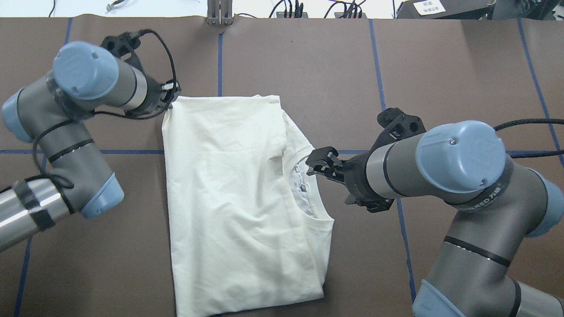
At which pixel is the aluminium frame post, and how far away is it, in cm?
(219, 12), 98.7 cm
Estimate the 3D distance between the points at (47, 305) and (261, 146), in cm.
56.4
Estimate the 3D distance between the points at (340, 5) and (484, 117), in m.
0.538
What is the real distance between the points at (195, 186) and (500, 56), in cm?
86.1
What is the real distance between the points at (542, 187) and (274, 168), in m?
0.498
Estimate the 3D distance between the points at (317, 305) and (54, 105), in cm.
59.9
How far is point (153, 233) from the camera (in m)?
0.827
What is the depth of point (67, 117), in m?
0.571
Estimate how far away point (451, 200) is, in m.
0.446
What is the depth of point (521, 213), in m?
0.432
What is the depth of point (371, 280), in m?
0.794
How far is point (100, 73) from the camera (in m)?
0.520
